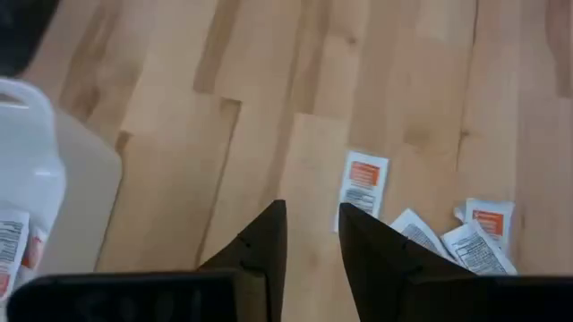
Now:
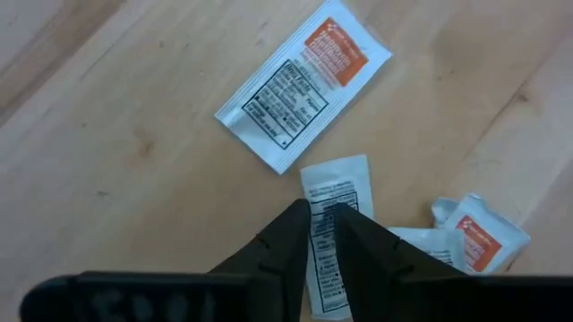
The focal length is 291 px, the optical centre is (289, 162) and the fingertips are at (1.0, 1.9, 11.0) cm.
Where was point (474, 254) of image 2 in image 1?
[491, 226]
